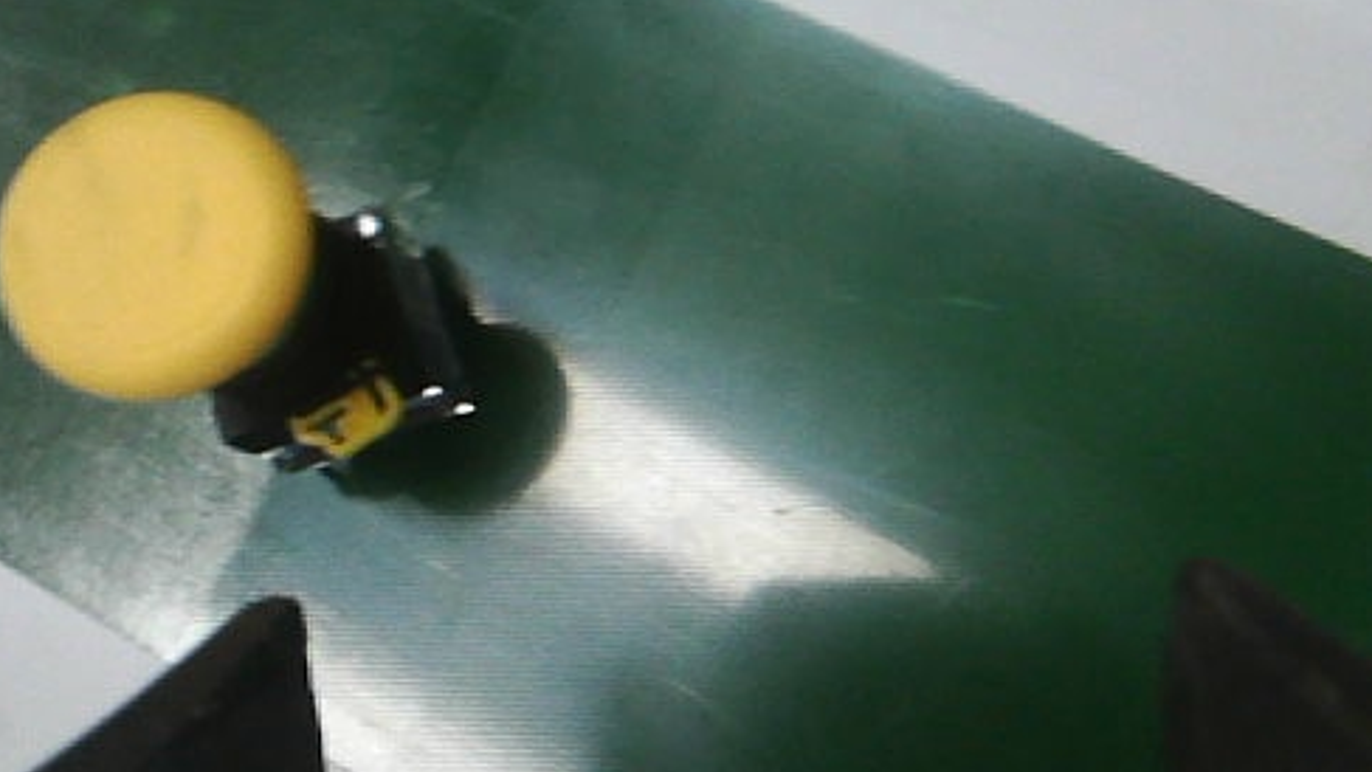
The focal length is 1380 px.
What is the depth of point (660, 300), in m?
0.230
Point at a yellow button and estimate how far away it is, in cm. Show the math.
Position in the image: (156, 232)
Endpoints: (153, 94), (153, 398)
Size in pixels = 398 − 94 = 304 px
Physical size ≈ 3.4 cm
Depth = focal length × physical size / size in pixels = 1380 × 3.4 / 304 = 15.4 cm
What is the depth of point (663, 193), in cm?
23.3
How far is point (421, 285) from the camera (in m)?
0.202
